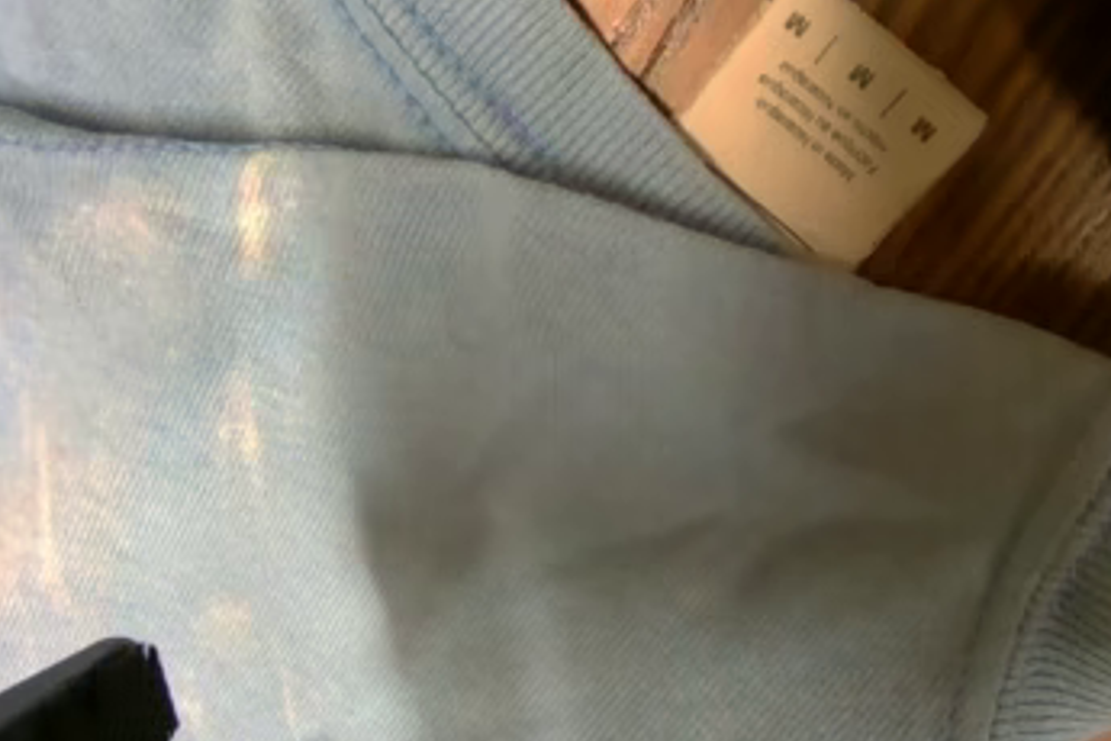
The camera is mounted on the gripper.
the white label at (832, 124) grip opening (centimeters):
2.6
